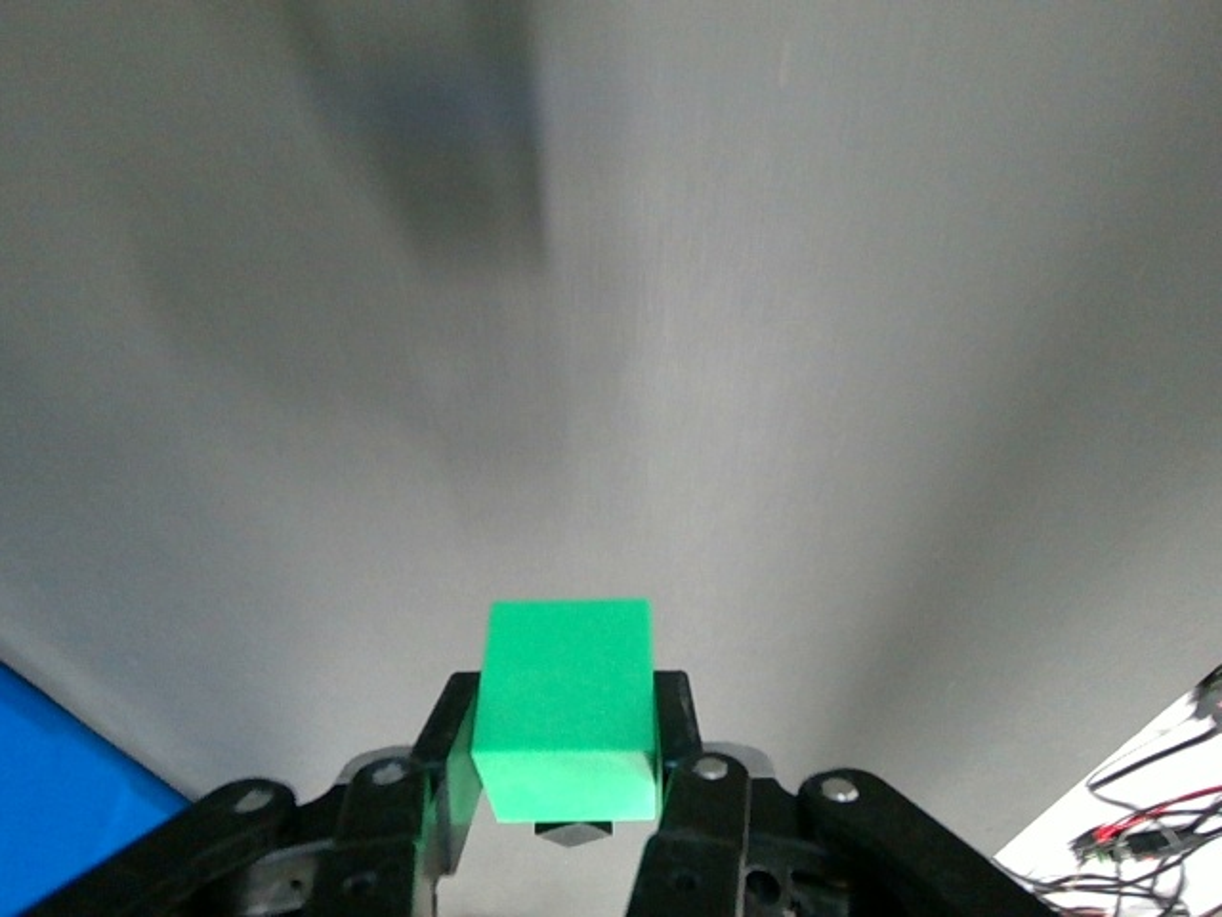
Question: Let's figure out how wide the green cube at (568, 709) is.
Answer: 3.4 cm

